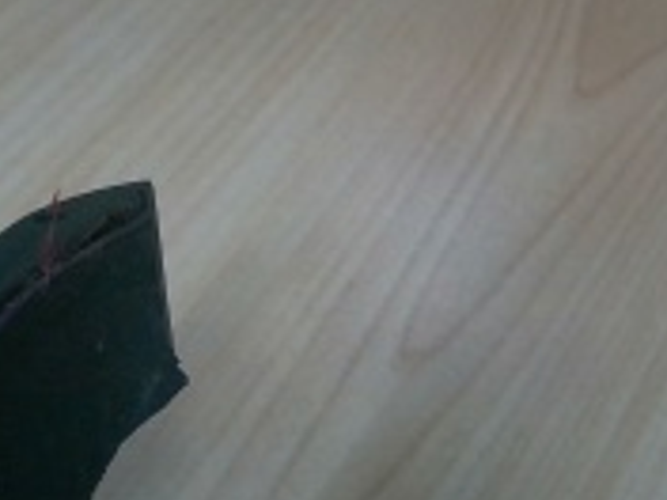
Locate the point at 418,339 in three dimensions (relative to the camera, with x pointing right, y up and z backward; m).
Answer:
(0.014, -0.014, -0.129)

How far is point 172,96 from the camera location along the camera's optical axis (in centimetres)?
17.0

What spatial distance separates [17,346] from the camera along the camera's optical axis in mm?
72

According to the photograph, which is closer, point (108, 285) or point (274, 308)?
point (108, 285)

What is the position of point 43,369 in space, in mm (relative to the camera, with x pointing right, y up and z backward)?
(-24, -10, -76)

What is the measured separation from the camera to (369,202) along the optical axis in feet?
0.473

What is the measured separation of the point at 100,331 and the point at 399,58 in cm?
9.6

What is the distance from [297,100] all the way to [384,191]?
29mm

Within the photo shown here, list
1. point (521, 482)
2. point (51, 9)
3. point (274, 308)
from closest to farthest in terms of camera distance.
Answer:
1. point (521, 482)
2. point (274, 308)
3. point (51, 9)

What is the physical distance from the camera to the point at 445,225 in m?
0.138

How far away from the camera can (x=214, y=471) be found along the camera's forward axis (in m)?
0.127

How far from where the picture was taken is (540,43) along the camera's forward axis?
0.504 ft

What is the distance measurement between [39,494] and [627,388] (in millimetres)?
77

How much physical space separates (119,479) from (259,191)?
2.04 inches

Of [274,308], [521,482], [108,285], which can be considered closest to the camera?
[108,285]

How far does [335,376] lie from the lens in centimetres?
12.9

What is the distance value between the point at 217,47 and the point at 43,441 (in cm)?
11.4

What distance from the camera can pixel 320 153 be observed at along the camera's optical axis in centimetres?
15.3

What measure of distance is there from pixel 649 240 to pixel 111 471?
0.089m

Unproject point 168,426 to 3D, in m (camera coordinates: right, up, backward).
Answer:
(-0.024, -0.026, -0.132)

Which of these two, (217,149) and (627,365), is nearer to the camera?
(627,365)

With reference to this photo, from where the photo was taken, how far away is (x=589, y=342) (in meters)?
0.121

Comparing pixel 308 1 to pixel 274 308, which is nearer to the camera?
pixel 274 308
